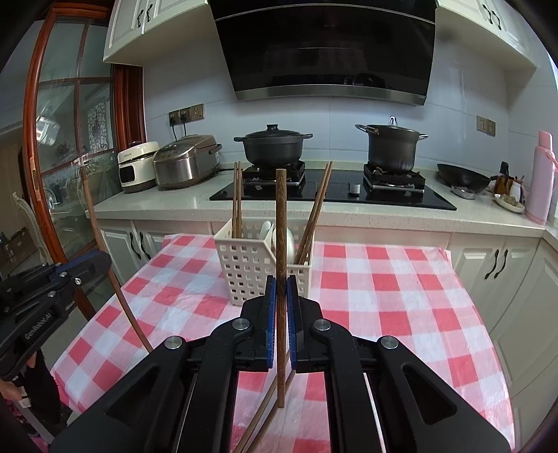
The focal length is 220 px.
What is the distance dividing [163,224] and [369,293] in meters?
0.67

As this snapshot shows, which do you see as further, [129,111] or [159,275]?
[129,111]

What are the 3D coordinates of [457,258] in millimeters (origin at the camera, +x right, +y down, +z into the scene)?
(572, 92, 520)

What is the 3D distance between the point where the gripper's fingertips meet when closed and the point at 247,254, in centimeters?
19.3

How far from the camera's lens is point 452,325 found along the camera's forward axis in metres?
0.27

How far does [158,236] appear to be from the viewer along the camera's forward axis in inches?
28.21

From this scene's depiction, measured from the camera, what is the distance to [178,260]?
52.7cm

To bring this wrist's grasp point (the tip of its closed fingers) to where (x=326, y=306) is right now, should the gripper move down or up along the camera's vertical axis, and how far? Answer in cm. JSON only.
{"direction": "down", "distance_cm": 10.1}

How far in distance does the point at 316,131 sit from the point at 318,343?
3.482 ft

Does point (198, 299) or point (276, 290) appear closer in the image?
point (276, 290)

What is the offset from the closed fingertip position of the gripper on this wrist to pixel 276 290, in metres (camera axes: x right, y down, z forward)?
(-0.003, -0.003, -0.012)

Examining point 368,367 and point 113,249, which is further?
point 113,249

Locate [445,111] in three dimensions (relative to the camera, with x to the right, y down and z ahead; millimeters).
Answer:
(869, -628, 752)

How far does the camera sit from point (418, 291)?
36.6cm

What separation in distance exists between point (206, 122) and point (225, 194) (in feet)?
2.16

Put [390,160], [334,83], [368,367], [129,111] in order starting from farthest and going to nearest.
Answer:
[129,111], [334,83], [390,160], [368,367]

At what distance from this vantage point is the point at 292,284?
0.365ft

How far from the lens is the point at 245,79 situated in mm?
790

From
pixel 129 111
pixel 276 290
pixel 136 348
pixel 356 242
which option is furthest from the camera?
pixel 129 111

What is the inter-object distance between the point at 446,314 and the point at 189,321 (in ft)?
1.59

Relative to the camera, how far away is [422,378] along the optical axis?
0.150 feet

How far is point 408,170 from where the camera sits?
65.2cm

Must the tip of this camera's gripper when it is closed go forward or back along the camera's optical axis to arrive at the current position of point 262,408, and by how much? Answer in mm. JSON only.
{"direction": "forward", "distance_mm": 73}

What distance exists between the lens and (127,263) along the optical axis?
2.785ft

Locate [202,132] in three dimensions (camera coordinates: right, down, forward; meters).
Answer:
(-0.444, -0.560, 1.082)

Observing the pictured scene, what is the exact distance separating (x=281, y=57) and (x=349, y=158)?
58.6 centimetres

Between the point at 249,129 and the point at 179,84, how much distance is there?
56.1cm
